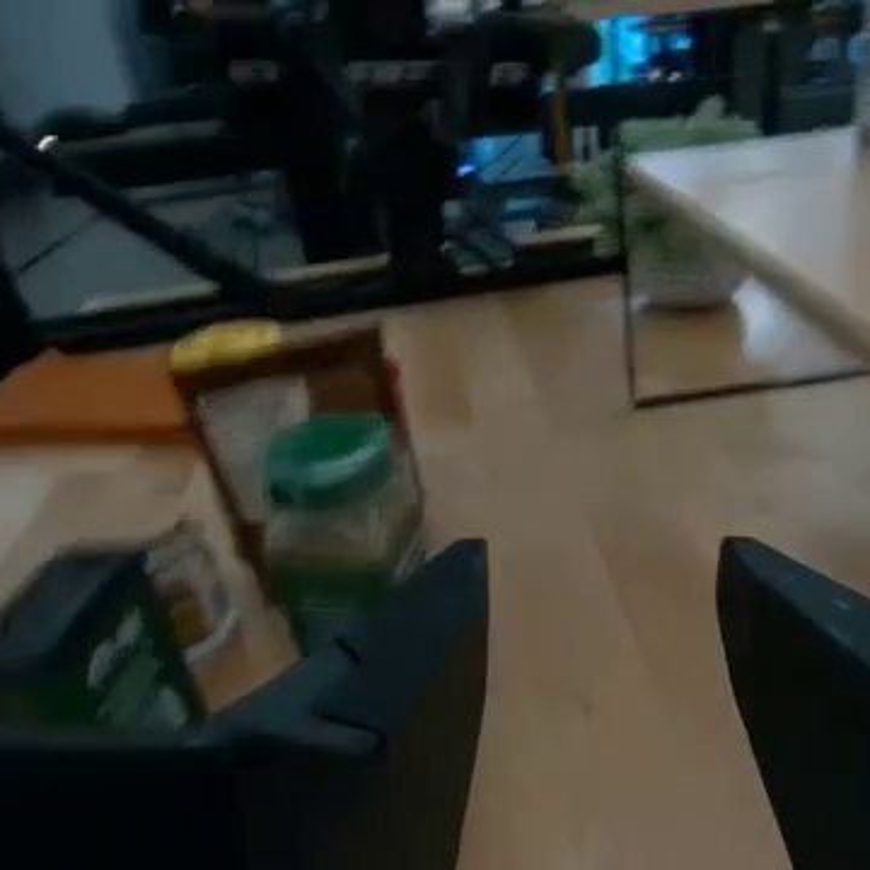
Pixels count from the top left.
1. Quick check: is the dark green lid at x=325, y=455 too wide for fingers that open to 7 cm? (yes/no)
No
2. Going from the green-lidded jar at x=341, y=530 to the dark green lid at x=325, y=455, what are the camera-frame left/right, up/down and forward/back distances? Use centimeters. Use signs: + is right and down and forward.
(-0.5, -2.4, -0.3)
